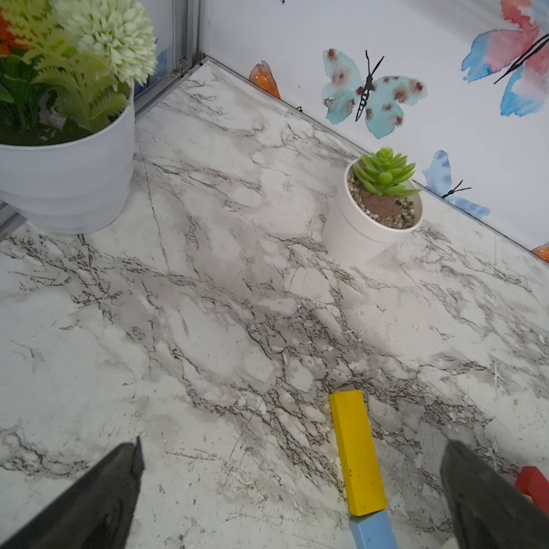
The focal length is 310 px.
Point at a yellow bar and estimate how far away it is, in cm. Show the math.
Pixel: (364, 487)
Edge pixels: (340, 456), (374, 448)
Span in the image = √((374 - 340)² + (456 - 448)²) = 35 px
Physical span ≈ 3.2 cm
Distance = focal length × physical span / span in the image = 310 × 3.2 / 35 = 28.3 cm
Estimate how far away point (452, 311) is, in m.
0.392
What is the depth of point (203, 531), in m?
0.228
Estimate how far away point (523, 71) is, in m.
0.372
